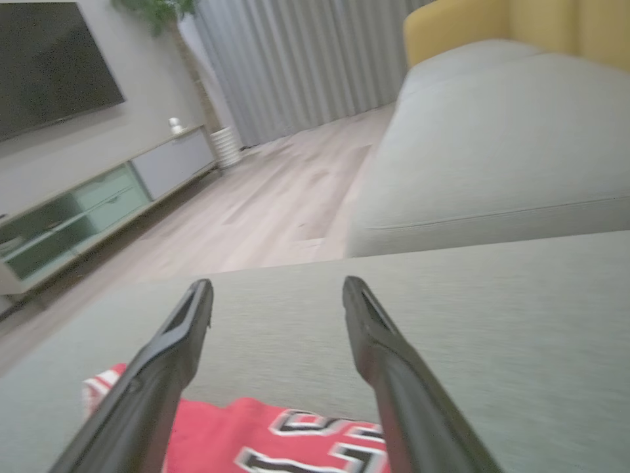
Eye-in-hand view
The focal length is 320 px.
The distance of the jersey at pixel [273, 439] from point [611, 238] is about 12.4 inches.
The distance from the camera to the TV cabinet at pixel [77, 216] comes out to 70.4 inches.
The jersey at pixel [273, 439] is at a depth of 6.3 inches.
